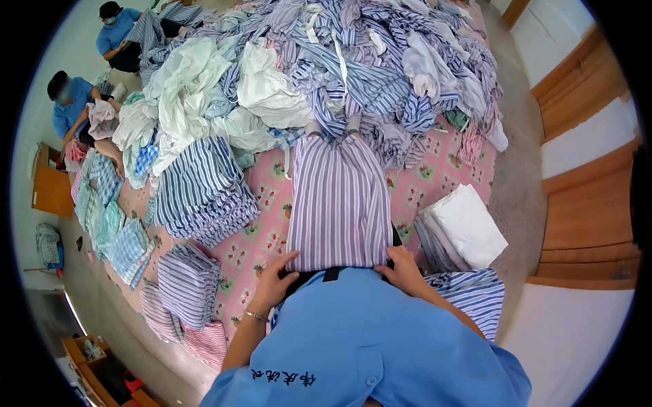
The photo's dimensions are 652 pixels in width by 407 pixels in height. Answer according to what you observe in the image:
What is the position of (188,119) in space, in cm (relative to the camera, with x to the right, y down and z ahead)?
(-63.4, -35.4, 73.0)

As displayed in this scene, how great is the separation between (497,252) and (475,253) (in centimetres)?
10.7

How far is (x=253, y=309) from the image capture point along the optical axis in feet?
1.166

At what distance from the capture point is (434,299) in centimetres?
34.2

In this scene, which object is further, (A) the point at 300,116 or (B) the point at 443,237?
(A) the point at 300,116

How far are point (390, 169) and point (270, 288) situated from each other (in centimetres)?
71.9

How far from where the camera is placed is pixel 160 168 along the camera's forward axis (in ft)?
2.530

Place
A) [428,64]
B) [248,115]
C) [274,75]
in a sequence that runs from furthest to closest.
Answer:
[248,115]
[274,75]
[428,64]

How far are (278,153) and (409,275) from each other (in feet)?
2.454

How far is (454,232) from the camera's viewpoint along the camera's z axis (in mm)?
637

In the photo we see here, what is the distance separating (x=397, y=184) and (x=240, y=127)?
73.5 centimetres

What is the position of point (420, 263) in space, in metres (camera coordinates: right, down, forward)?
(0.413, 0.297, 0.851)

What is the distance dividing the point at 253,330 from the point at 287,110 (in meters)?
0.772

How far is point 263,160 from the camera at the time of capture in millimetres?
913

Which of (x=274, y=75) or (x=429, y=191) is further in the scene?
(x=429, y=191)

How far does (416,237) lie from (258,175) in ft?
2.491

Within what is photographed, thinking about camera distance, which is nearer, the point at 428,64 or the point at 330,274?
the point at 330,274

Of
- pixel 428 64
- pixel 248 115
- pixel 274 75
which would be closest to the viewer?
pixel 428 64

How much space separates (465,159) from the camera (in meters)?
0.921

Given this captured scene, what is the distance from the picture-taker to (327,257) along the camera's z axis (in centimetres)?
45.6

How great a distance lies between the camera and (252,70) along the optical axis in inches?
30.96

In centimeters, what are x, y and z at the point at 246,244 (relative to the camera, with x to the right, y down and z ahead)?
(-36.6, 20.4, 85.1)

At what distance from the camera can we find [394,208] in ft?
2.877
